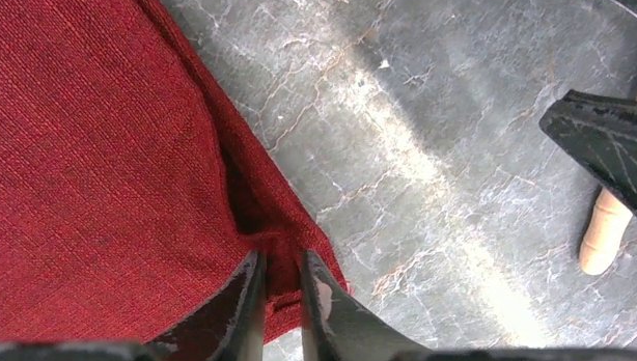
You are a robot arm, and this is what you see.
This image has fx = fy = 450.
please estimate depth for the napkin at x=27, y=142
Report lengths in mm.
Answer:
132mm
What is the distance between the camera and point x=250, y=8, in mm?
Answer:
134mm
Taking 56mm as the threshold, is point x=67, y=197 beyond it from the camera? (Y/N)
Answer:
Y
